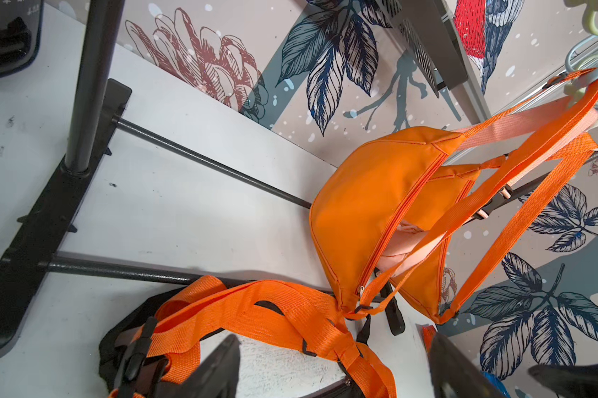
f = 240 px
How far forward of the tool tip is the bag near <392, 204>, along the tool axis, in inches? 10.2 inches.
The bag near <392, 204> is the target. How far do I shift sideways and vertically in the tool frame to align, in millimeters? 90 millimeters to the right, 69 millimeters down.
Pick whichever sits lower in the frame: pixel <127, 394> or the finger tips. Pixel <127, 394>.
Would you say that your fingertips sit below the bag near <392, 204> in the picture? Yes.
